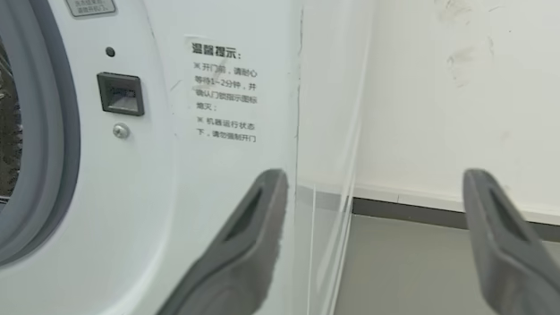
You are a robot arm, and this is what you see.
In this image, which is closer: point (537, 164) or point (37, 31)? -> That would be point (37, 31).
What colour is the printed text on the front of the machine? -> Dark grey or black
How much further away from here is point (464, 131) than the white wall at (558, 20) in centimeters? -> That's about 13.8 cm.
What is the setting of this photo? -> It is indoors, with a grey floor and a pale wall that has some scuff marks.
Are the camera and point (55, 16) less than 62 cm apart? Return a boolean. -> True
Identify whichever of point (472, 20) and point (140, 48) lies farther from the camera. -> The more distant is point (472, 20).
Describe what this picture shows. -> The open front of a white front-loading washing machine with a Chinese notice printed on it stands next to a scuffed pale wall, with two grey gripper fingers in the foreground.
